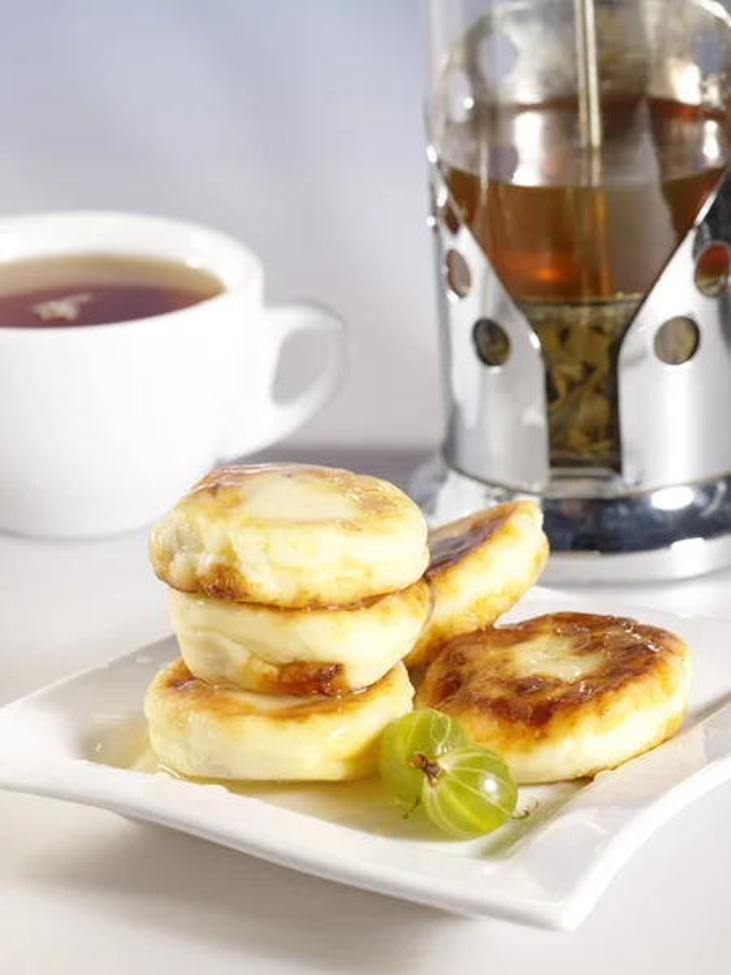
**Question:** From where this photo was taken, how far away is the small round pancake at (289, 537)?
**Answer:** Around 60.2 centimeters

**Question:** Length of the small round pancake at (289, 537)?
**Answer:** Around 5.8 centimeters

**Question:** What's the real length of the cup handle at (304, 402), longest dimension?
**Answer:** Around 5.0 centimeters

